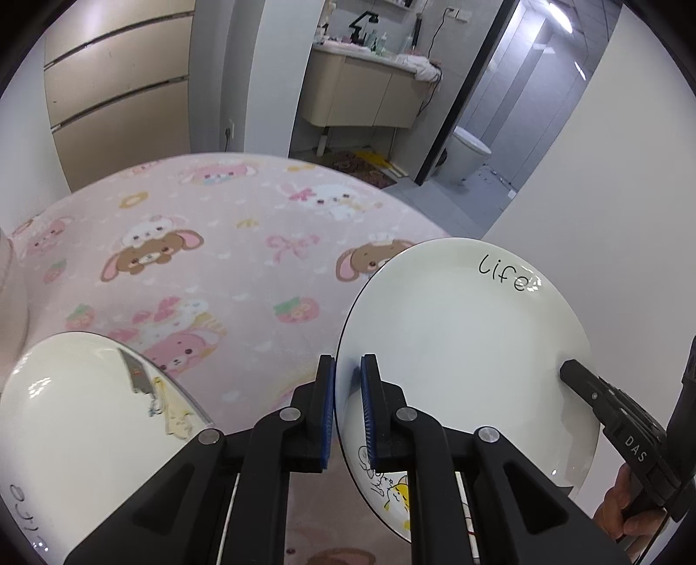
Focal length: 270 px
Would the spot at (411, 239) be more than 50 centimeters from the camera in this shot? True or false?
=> false
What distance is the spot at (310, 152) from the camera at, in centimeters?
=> It's 168.0 centimeters away.
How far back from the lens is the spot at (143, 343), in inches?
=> Close to 5.5 inches.
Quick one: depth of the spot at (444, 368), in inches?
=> About 5.9 inches from the camera.
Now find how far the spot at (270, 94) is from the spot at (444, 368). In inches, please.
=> Approximately 45.6 inches.
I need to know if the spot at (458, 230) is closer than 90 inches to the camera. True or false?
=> true
